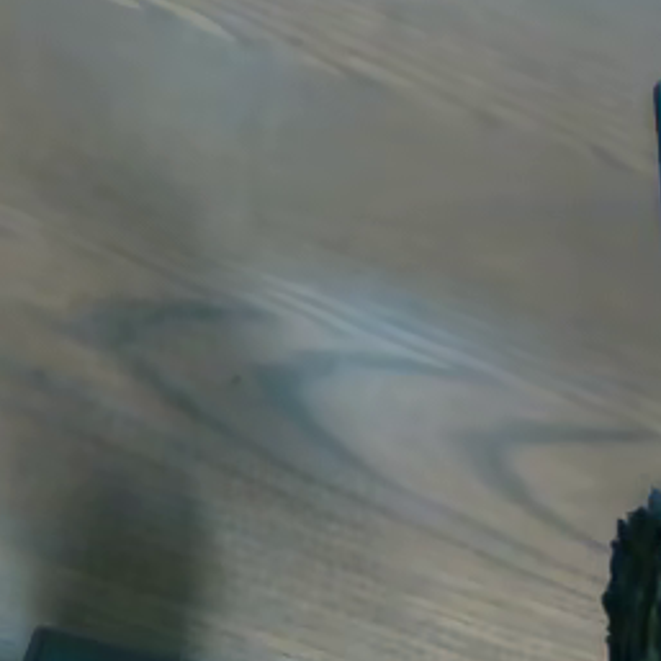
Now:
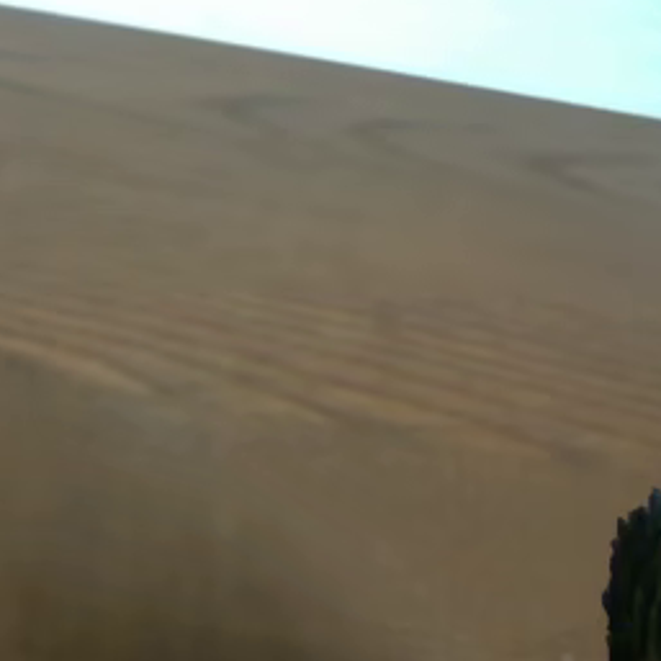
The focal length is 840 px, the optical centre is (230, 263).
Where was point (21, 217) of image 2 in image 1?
out of view
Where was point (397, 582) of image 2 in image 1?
[361, 165]
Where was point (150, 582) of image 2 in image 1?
[228, 143]
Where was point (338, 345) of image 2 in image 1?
[359, 30]
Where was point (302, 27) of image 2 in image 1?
out of view
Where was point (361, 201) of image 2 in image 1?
out of view
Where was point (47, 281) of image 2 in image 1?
out of view
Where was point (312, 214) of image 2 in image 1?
out of view
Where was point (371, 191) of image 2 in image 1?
out of view
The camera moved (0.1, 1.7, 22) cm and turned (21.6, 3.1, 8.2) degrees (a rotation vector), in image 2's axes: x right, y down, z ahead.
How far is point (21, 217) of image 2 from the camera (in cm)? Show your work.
In image 1: out of view, so can't triangulate
Depth ≈ 40.8 cm
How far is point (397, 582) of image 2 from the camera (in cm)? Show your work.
In image 1: (361, 165)
Lens distortion: small
Corrected for the turn = (361, 165) rotated by (-21.6, -3.1, -8.2) degrees = (325, 471)
Shift in y = 471 − 582 = -111 px
Pixels from centre = 471 − 263 = 208 px
Depth = (focal length × move down − pixels from centre × move ahead) / shift = (840 × 1.7 − 208 × 22) / (-111) = (1428 − 4576) / (-111) = -3148 / (-111) = 28.4 cm
